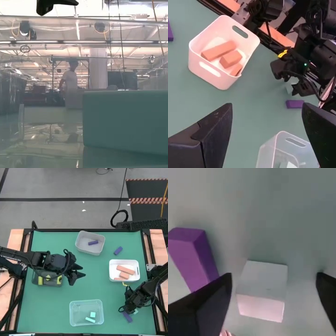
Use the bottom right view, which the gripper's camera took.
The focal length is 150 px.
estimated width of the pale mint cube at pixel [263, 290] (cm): 2.9
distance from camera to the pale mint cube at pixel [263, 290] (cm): 8.9
